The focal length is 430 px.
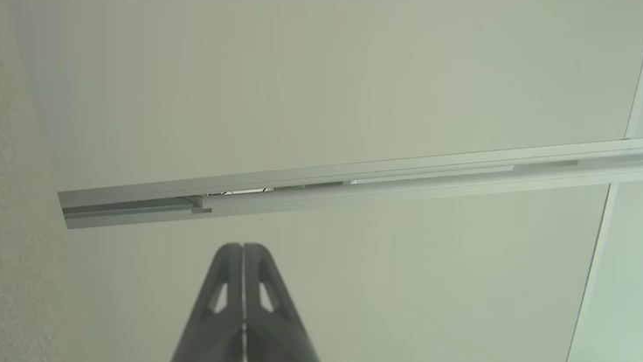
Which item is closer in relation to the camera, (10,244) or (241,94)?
(10,244)

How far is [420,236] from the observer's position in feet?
2.753

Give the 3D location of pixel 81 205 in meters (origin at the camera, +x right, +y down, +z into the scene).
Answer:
(-0.399, 0.037, 0.660)

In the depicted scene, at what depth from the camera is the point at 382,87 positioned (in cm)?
71.8

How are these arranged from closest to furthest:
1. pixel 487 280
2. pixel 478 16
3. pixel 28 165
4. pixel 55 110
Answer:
pixel 28 165 < pixel 55 110 < pixel 478 16 < pixel 487 280

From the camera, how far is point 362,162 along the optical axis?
2.460ft

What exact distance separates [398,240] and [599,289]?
1.557 feet

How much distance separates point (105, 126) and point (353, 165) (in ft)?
1.338

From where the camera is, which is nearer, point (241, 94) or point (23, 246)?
point (23, 246)

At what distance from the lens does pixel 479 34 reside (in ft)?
2.390

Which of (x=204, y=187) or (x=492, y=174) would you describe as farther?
(x=492, y=174)

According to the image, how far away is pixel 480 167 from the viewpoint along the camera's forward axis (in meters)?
0.808

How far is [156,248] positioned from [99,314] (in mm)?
175

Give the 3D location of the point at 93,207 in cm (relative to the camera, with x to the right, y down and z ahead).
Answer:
(-38.4, 4.3, 67.4)

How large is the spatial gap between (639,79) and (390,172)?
44.6cm

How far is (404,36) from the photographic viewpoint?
27.56 inches

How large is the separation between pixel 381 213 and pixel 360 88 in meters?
0.231

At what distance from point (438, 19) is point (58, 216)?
1.978 ft

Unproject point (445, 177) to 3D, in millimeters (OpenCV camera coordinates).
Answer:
(213, -4, 802)

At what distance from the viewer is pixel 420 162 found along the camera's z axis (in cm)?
77.7

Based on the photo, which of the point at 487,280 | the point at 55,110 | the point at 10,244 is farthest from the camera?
the point at 487,280

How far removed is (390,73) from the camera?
2.341ft

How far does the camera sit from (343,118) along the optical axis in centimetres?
71.9
